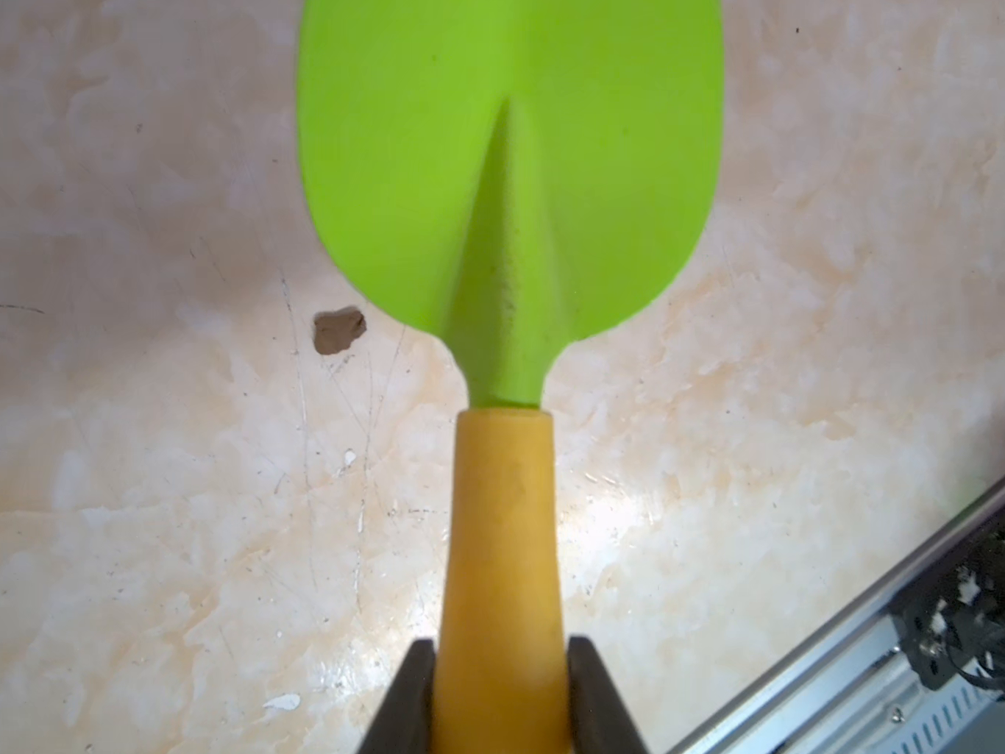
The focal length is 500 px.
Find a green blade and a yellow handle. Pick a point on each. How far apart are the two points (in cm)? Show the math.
Green blade: at (512, 82), depth ≈ 8.8 cm
Yellow handle: at (502, 744), depth ≈ 6.9 cm
Offset in the image plane ≈ 9.7 cm
Depth offset = 8.8 - 6.9 = 1.9 cm
Straight-line distance = sqrt(offset in the image plane^2 + depth offset^2) = sqrt(9.7^2 + 1.9^2) = 9.9 cm
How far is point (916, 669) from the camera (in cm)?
35.5
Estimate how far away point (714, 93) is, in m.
0.09
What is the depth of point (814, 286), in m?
0.33
